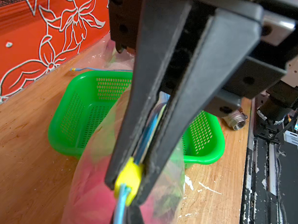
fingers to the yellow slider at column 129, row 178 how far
1.6 inches

